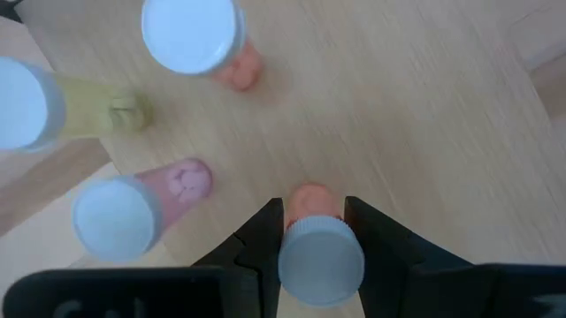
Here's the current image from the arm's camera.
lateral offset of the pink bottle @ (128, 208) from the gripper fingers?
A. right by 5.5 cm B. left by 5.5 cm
B. left by 5.5 cm

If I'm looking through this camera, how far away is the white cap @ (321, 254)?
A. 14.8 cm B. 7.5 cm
B. 7.5 cm

